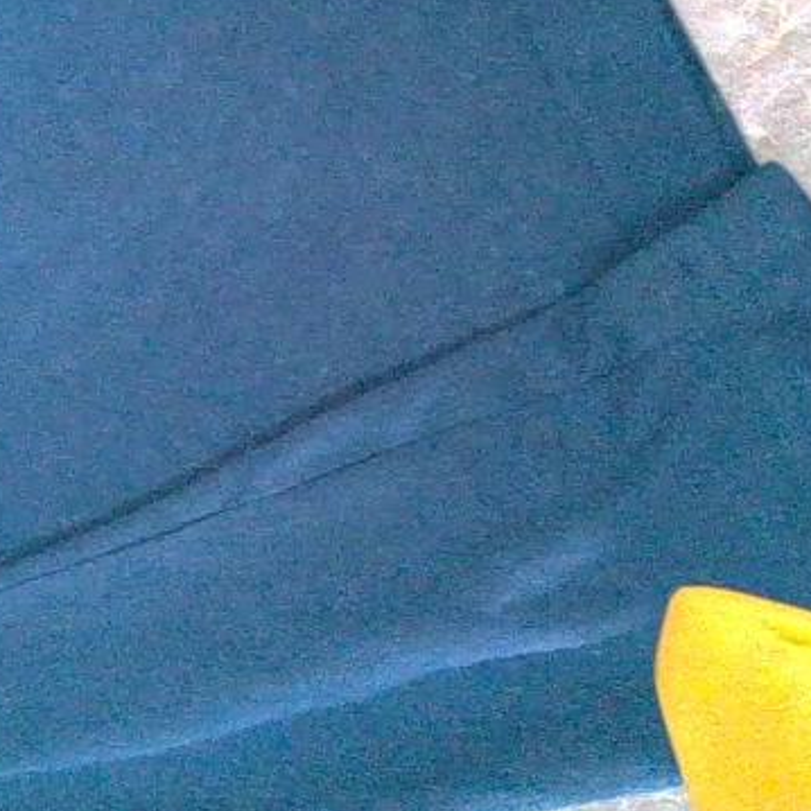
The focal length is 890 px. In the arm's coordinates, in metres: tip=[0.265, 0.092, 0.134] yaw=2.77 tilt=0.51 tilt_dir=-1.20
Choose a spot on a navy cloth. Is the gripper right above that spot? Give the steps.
Navy cloth: pixel (184, 215)
Going straight down, the gripper lands at: (485, 410)
Error right in the image ≈ -0.076 m
Error up in the image ≈ 0.044 m
Image right, in the arm's axes = (cos(yaw), sin(yaw)) = (cos(2.77), sin(2.77)) = (-0.932, 0.363)
Image up, in the arm's axes = (-sin(yaw), cos(yaw)) = (-0.363, -0.932)
Move = error right × image right + error up × image up = -0.076 × (-0.932, 0.363) + 0.044 × (-0.363, -0.932) = (0.055, -0.069) m
Goal = tip + move = (0.265, 0.092) + (0.055, -0.069) = (0.320, 0.023) m
Length of the move = √(0.055² + (-0.069)²) = 0.088 m
Lined up (within 0.02 m)? 0.088 ≥ 0.02, so no
